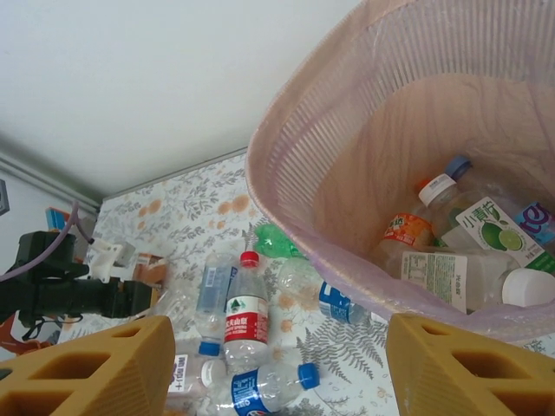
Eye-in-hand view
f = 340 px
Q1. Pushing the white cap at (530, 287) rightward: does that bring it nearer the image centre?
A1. no

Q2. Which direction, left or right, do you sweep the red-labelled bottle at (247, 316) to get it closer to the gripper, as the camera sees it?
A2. right

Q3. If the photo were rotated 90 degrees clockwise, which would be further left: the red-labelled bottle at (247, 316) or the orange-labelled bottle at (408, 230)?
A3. the red-labelled bottle

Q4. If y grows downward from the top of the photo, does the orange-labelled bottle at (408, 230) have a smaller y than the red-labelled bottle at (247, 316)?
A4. yes

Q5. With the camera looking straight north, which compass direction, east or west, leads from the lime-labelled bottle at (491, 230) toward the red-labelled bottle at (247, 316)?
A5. west

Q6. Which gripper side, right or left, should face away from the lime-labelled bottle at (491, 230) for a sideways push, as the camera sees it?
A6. left

